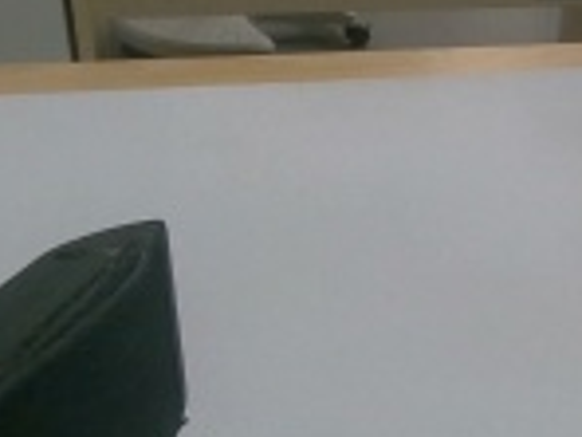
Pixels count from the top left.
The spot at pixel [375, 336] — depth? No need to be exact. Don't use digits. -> two hundred fifty-five millimetres
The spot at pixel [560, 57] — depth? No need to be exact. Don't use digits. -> five hundred twenty-one millimetres
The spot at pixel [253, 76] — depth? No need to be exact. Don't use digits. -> four hundred eighty-nine millimetres
